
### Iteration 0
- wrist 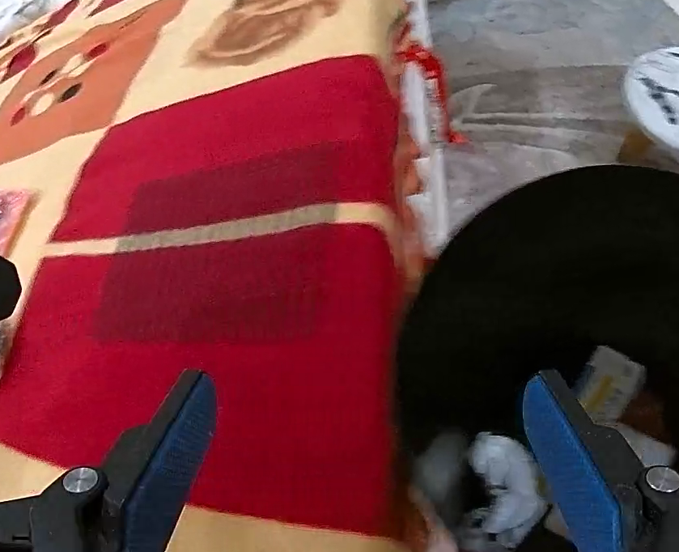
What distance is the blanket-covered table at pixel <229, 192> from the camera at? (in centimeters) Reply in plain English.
Along the camera's viewing axis, the blanket-covered table at pixel <229, 192> is 27.5 centimeters out.
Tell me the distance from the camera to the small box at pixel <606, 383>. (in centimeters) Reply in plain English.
The distance from the camera to the small box at pixel <606, 383> is 33.0 centimeters.

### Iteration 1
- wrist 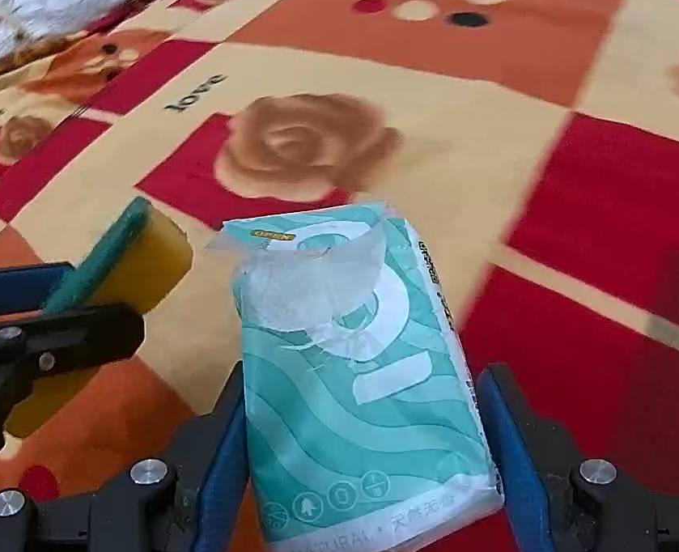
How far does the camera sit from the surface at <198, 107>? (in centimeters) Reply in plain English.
The estimated depth of the surface at <198, 107> from the camera is 37.1 centimeters.
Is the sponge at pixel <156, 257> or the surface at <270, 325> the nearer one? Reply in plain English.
Between the sponge at pixel <156, 257> and the surface at <270, 325>, the one closer to the camera is the surface at <270, 325>.
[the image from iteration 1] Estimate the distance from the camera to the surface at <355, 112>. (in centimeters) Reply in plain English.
Relative to the camera, the surface at <355, 112> sits at a depth of 31.4 centimeters.
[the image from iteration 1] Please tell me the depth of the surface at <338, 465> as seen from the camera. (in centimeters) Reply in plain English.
The photo places the surface at <338, 465> at a depth of 9.1 centimeters.
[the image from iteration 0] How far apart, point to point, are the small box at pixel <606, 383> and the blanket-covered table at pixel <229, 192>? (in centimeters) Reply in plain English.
The small box at pixel <606, 383> and the blanket-covered table at pixel <229, 192> sit about 29.6 centimeters from each other.
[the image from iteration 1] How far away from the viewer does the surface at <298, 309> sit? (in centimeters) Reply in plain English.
The range from the camera to the surface at <298, 309> is 11.1 centimeters.
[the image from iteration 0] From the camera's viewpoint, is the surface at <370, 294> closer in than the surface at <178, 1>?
yes
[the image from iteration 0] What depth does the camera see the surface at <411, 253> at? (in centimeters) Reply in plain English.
The camera is separated from the surface at <411, 253> by 25.9 centimeters.
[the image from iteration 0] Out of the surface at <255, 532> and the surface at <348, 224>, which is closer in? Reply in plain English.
Checking the surface at <255, 532> against the surface at <348, 224>, the one with less depth is the surface at <255, 532>.
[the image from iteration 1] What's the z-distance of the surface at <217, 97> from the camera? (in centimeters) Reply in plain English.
The estimated depth of the surface at <217, 97> from the camera is 37.4 centimeters.
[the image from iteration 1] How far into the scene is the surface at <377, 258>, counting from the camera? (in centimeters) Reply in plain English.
From where the picture was taken, the surface at <377, 258> is about 11.6 centimeters away.
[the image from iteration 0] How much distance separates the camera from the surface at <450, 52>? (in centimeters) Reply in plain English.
Measured from the camera, the surface at <450, 52> is 105.7 centimeters away.
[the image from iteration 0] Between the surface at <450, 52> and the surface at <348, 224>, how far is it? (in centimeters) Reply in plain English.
As the crow flies, the surface at <348, 224> to the surface at <450, 52> is 99.2 centimeters.
